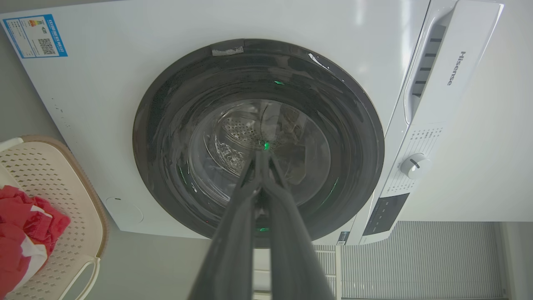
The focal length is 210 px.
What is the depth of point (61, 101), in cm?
41.3
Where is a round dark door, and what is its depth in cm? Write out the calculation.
Position in the image: (166, 137)
Endpoints: (132, 136), (383, 140)
Apparent span = sqrt((383 - 132)^2 + (140 - 136)^2) = 251 px
Actual span: about 47.7 cm
Distance from the camera = focal length * actual span / apparent span = 210 * 47.7 / 251 = 39.9 cm
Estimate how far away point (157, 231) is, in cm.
63.1
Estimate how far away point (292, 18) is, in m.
0.299
